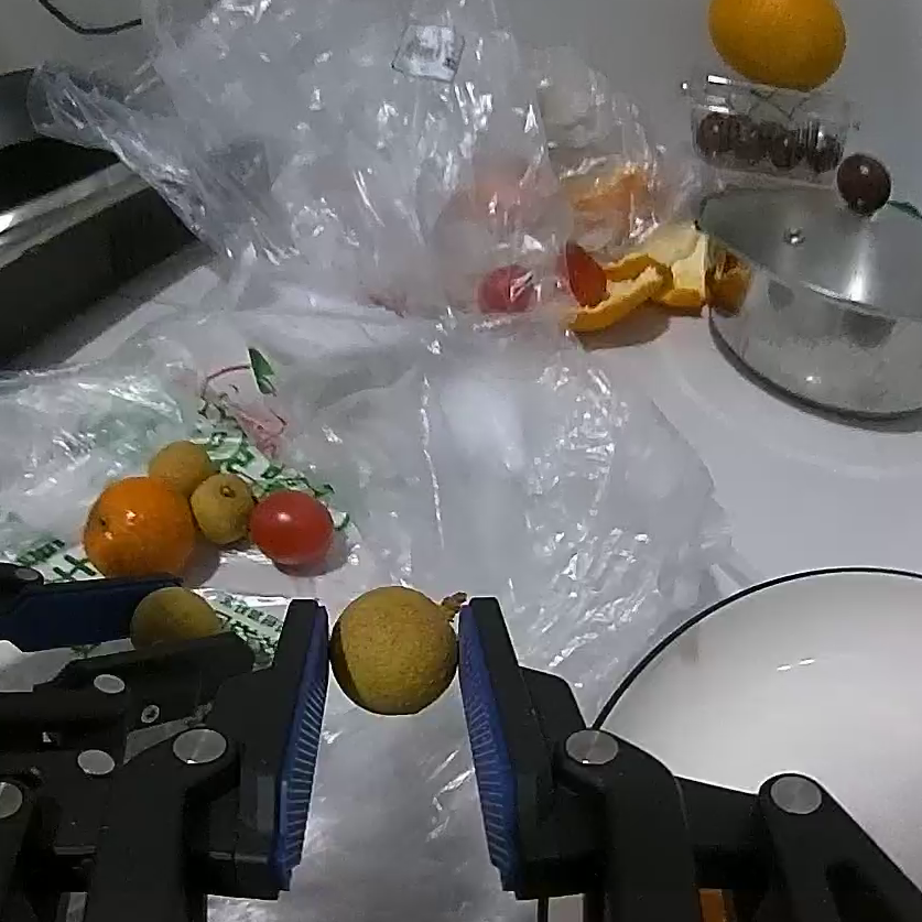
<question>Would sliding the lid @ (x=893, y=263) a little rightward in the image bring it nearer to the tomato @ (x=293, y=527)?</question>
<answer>no</answer>
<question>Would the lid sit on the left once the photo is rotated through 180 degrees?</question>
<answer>yes</answer>
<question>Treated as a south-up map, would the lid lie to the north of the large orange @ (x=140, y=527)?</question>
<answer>no</answer>
